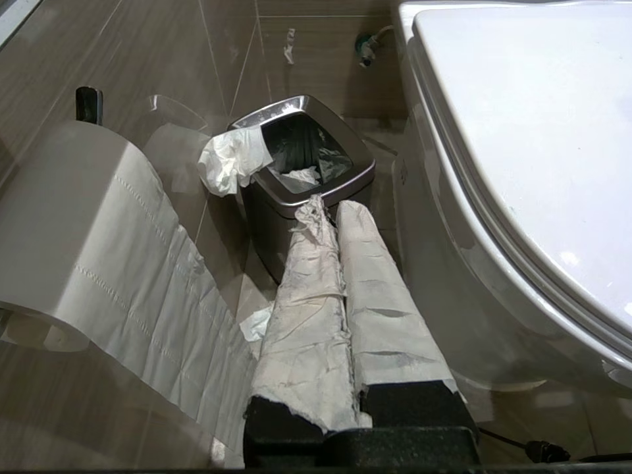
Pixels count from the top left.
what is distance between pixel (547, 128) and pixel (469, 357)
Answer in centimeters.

Approx. 33cm

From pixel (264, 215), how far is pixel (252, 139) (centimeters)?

Approx. 11cm

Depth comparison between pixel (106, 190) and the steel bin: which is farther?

The steel bin

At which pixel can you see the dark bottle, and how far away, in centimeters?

Not in this picture

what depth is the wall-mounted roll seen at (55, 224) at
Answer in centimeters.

Approx. 18cm

